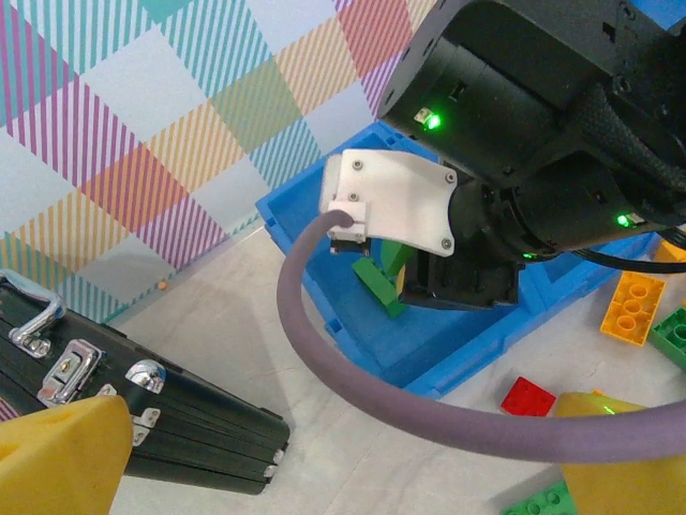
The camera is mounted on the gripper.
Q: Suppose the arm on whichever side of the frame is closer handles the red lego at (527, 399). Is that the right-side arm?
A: yes
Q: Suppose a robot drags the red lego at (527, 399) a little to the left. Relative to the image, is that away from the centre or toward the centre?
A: toward the centre
